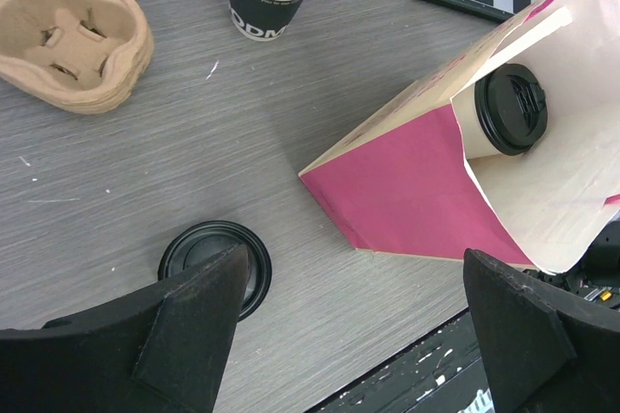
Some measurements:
Query: I'm aiming for the bag at (423, 200): left or right from here?
Result: Right, judging by the image.
Query: Could you estimate how far the black lid at (509, 92) is from the camera? A rough figure will do.
Result: About 34 cm from the camera.
Query: Which direction and how far sideways to align the fingertips with the black lid at (509, 92)? A rough figure will do.
Result: I'd say 14 cm right.
